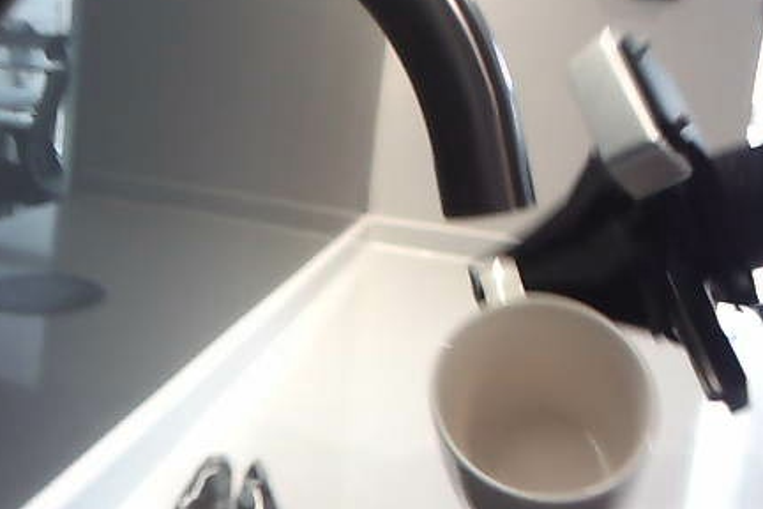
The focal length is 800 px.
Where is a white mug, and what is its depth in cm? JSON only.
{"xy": [543, 393], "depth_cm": 34.8}
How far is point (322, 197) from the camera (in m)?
1.128
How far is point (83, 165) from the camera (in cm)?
53.4
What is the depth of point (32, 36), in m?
0.467
